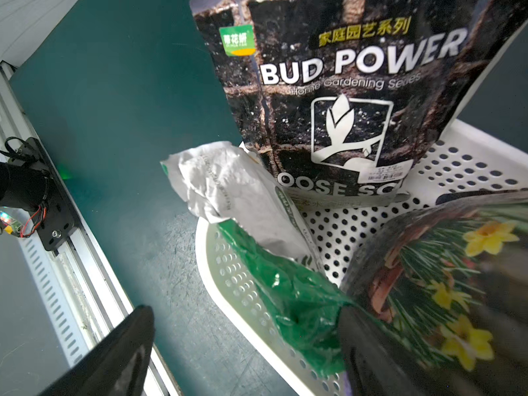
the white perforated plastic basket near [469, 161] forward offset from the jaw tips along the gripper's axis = 128 mm
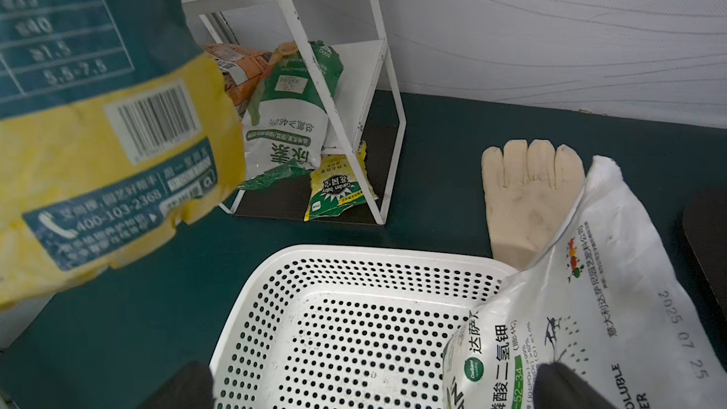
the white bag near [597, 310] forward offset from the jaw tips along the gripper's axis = 86 mm
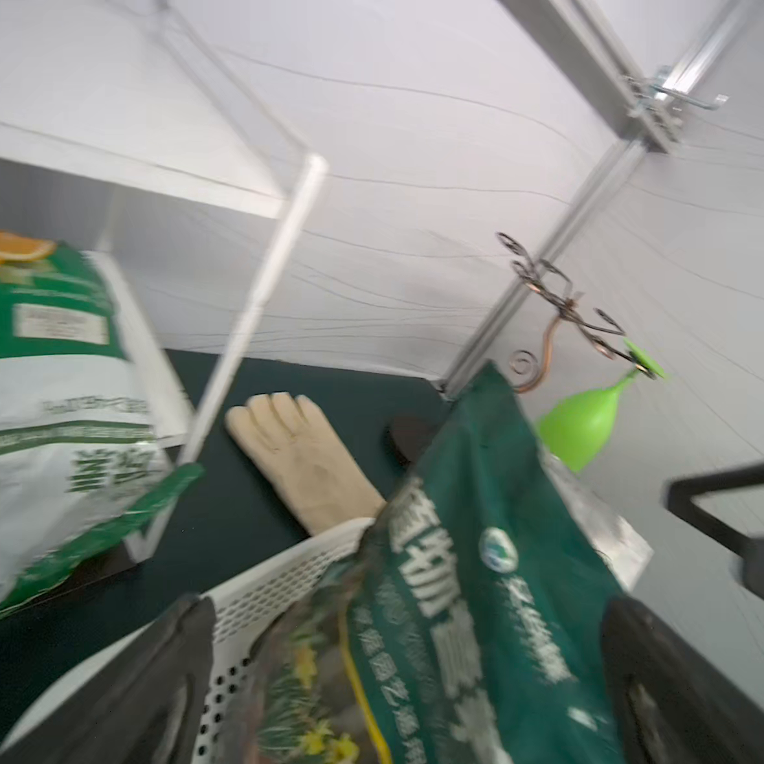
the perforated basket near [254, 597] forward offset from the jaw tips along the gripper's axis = 186 mm
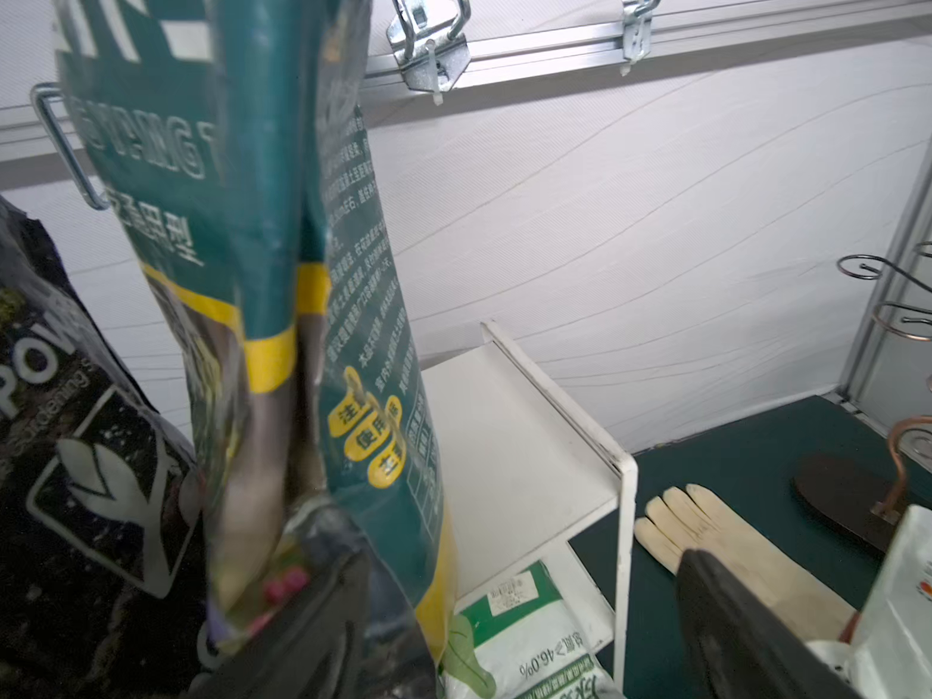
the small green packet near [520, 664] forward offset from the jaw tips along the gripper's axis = 99 mm
